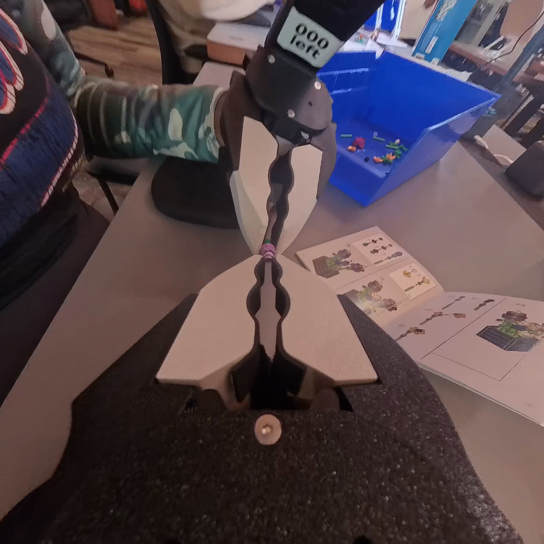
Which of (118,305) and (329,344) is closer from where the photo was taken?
(329,344)

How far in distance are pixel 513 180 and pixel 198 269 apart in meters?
0.58

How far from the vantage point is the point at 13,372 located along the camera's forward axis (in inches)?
6.20

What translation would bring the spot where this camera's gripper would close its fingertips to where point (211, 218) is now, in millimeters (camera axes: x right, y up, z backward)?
(-59, 46, -84)

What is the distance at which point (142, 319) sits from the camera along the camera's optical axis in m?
0.17

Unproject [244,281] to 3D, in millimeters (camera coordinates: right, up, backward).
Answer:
(-13, -4, -103)

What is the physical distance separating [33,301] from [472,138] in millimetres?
770

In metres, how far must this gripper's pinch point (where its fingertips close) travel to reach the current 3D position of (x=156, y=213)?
0.16

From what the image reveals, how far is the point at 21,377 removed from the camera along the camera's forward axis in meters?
0.14

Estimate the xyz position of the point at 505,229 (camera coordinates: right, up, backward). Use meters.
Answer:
(0.331, 0.061, -0.323)

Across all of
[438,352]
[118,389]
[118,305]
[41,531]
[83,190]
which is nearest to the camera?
[41,531]

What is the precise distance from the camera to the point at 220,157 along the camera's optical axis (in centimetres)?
17.5

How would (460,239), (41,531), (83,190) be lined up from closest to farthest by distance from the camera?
(41,531) → (460,239) → (83,190)

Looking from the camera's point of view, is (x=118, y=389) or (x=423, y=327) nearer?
(x=118, y=389)

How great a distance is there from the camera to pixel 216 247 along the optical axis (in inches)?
8.71

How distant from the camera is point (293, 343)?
0.07 metres

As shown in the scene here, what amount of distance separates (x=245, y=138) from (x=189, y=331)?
13.4cm

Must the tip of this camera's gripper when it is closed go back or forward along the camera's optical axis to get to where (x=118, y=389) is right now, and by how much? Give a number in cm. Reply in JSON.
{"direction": "back", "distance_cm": 8.4}

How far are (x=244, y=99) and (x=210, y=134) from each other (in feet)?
0.24

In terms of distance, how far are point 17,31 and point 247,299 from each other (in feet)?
0.84

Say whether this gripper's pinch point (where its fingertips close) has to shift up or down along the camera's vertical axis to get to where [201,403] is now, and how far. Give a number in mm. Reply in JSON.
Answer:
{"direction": "down", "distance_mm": 41}

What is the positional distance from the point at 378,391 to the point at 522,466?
19.6 centimetres

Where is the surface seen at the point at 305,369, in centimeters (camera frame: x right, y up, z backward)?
(1.0, -2.9, -6.7)

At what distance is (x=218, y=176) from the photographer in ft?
0.85

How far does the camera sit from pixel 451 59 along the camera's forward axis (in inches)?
85.67

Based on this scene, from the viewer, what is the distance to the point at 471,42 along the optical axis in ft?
13.38

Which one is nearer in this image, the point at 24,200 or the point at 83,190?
the point at 24,200
